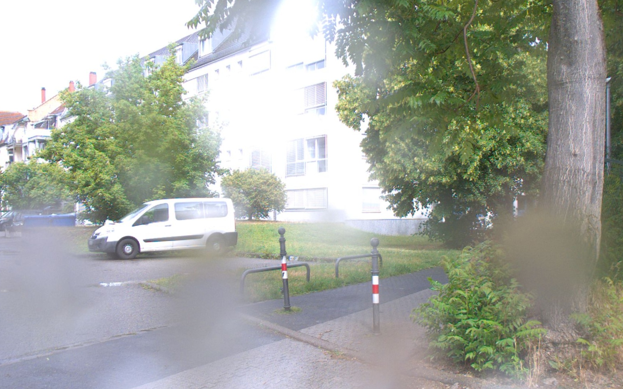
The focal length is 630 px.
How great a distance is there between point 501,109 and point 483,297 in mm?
2072

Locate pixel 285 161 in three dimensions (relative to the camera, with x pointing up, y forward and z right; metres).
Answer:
(2.09, 42.16, -1.68)

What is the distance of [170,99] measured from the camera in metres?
29.9

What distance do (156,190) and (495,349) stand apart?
25.0m

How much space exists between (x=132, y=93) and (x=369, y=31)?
2557 cm

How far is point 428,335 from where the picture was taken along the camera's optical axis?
6.65 m

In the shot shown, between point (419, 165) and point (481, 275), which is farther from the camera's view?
point (419, 165)

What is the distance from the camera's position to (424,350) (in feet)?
19.8

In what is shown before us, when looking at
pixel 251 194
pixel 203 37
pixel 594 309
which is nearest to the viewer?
pixel 594 309

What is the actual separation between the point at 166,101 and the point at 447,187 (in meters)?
14.5

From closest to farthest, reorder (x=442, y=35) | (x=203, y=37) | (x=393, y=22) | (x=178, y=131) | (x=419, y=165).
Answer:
1. (x=393, y=22)
2. (x=442, y=35)
3. (x=203, y=37)
4. (x=419, y=165)
5. (x=178, y=131)

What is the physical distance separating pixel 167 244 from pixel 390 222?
20.4m

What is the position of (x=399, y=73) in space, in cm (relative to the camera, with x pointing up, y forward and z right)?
(155, 854, 118)

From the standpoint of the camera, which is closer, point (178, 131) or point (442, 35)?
point (442, 35)

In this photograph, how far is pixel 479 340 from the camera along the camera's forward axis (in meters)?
5.35

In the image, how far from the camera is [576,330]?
16.9 feet

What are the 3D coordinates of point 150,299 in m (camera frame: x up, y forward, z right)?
(-1.62, 10.37, -2.62)

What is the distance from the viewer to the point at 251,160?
150ft

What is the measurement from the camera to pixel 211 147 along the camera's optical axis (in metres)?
28.7

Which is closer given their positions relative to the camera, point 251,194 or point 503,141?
point 503,141

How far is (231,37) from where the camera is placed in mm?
7645

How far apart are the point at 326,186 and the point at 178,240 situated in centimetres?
1829

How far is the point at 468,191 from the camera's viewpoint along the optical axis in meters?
20.5
